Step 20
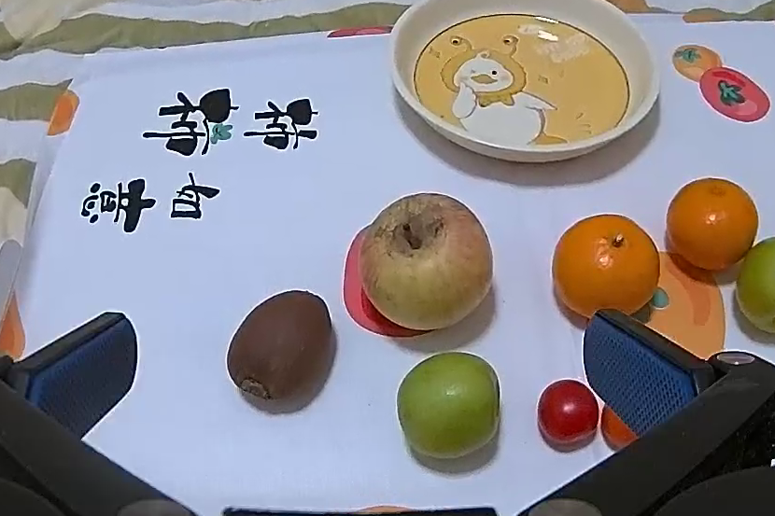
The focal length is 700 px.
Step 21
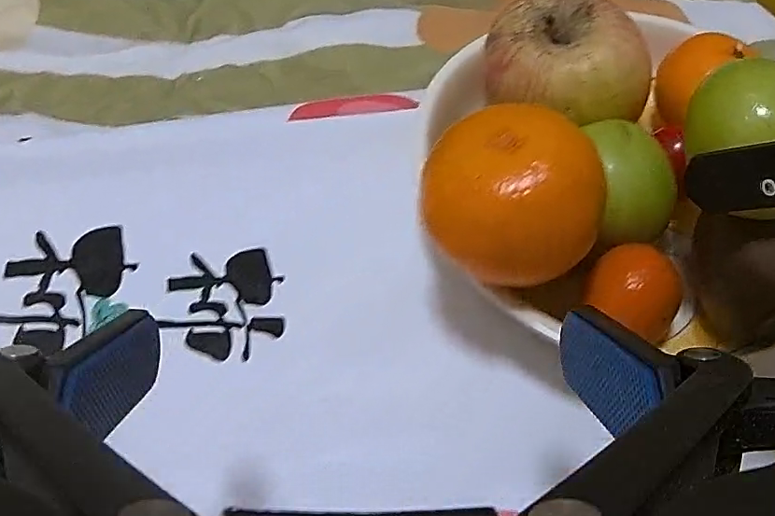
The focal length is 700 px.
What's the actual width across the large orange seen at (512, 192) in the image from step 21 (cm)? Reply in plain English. Width-wise, the large orange seen at (512, 192) in the image from step 21 comes in at 5.8cm.
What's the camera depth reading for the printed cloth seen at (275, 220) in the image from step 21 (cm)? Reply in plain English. The z-distance from the camera to the printed cloth seen at (275, 220) in the image from step 21 is 29.1cm.
